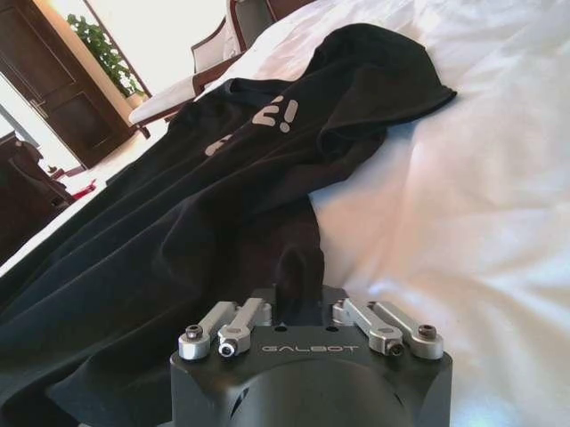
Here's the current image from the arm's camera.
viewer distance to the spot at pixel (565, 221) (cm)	19.2
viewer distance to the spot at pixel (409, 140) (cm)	31.8
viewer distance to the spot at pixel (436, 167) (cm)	27.1
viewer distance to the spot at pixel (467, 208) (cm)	22.8
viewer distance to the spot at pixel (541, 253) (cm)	18.5
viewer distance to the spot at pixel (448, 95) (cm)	32.8
